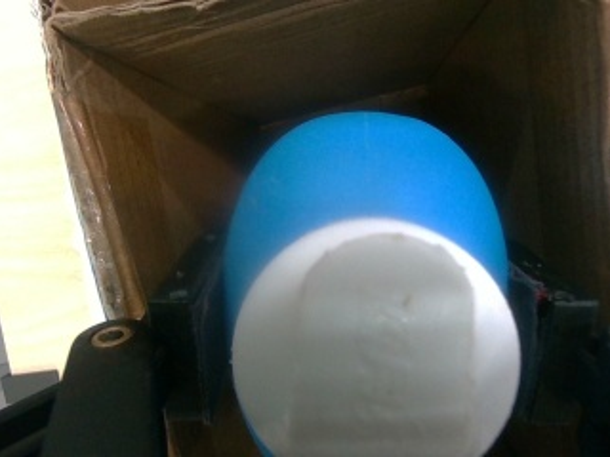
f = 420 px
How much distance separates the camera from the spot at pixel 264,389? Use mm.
61
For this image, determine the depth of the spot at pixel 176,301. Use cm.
6.8
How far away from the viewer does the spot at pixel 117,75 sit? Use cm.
9.4
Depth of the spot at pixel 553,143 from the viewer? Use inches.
3.4
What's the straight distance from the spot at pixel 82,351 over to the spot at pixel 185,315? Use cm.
1.6
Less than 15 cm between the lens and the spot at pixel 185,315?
Yes
